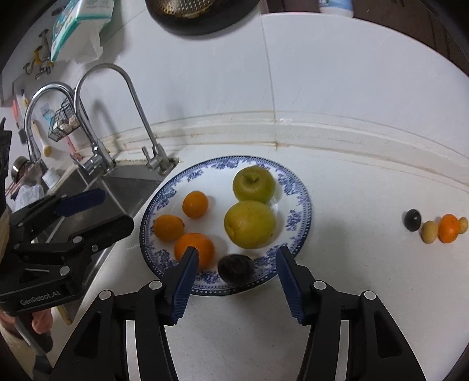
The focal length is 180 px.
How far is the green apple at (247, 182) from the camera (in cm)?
20.5
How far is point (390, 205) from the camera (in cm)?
18.6
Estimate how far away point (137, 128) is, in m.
0.43
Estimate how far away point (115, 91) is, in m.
0.35
